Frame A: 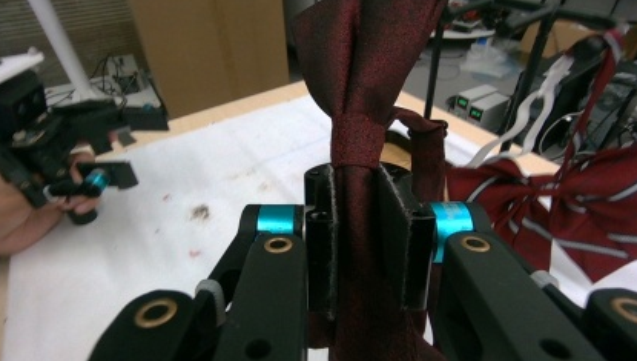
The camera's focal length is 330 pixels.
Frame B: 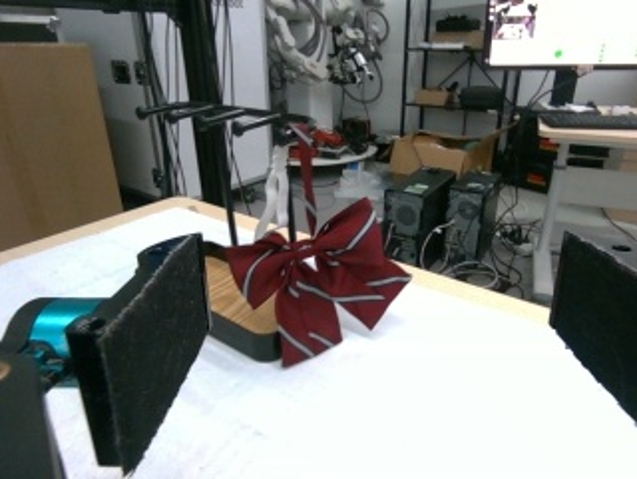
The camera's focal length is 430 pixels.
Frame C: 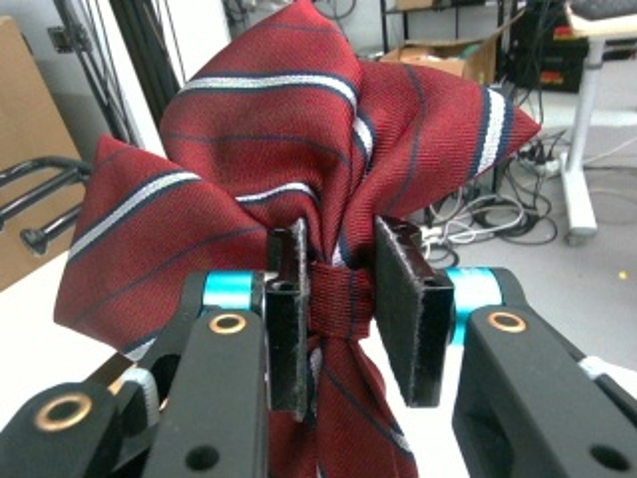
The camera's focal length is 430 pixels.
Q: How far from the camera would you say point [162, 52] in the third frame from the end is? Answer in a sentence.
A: The range from the camera to point [162, 52] in the third frame from the end is 161 cm.
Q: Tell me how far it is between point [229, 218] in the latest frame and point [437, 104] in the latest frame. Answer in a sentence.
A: From point [229, 218] in the latest frame to point [437, 104] in the latest frame it is 6 cm.
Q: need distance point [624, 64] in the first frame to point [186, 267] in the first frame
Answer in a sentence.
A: Point [186, 267] in the first frame lies at a distance from point [624, 64] in the first frame of about 188 cm.
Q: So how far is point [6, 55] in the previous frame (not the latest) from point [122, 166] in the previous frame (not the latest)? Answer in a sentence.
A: The vector from point [6, 55] in the previous frame (not the latest) to point [122, 166] in the previous frame (not the latest) has a length of 88 cm.
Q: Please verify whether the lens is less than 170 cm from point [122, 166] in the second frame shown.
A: no
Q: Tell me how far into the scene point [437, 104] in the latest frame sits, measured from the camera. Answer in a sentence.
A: Point [437, 104] in the latest frame appears at a camera distance of 12 cm.
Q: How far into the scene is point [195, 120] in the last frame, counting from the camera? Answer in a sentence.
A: Judging by eye, point [195, 120] in the last frame is 13 cm from the camera.
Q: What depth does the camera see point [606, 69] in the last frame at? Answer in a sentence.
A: In camera coordinates, point [606, 69] in the last frame has a depth of 141 cm.
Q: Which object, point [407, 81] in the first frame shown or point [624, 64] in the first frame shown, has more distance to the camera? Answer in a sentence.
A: Out of point [407, 81] in the first frame shown and point [624, 64] in the first frame shown, the one further from the camera is point [407, 81] in the first frame shown.
